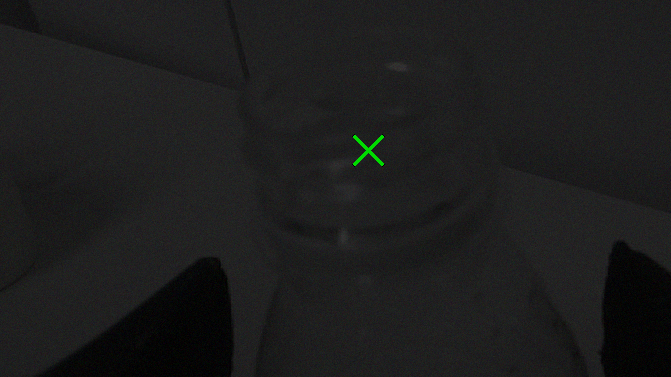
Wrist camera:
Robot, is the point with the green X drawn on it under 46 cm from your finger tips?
Yes.

